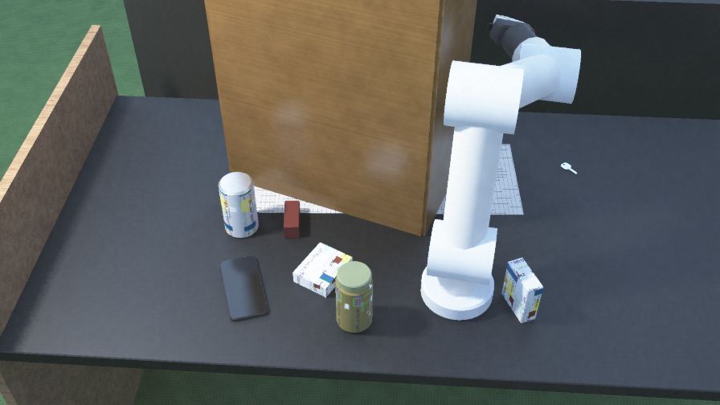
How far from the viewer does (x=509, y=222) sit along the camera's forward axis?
1589 millimetres

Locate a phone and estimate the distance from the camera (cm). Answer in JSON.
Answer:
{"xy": [243, 288], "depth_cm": 145.2}

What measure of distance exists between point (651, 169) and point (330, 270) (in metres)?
0.752

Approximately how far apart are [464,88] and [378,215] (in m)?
0.453

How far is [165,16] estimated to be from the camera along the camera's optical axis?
78.39 inches

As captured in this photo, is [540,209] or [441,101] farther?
[540,209]

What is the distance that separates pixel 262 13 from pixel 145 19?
761mm

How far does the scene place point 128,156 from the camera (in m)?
1.734

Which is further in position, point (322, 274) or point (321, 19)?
point (322, 274)

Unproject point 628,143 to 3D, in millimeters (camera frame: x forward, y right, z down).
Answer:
(1769, 601, -132)

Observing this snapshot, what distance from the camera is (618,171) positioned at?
170.0 centimetres

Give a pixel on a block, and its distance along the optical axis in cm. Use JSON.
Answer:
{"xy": [292, 218], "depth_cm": 154.9}

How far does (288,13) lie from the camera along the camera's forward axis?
52.38 inches

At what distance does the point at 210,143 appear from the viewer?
5.795 feet

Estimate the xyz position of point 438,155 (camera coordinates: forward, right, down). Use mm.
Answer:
(1468, 145, -87)

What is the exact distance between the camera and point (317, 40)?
1.344m

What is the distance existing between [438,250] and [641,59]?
0.975 metres

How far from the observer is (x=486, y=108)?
118.0 centimetres

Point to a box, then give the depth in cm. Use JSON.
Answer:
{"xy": [521, 290], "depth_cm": 136.8}

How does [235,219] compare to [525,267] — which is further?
[235,219]

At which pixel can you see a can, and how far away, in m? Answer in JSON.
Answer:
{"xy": [239, 204], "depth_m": 1.488}
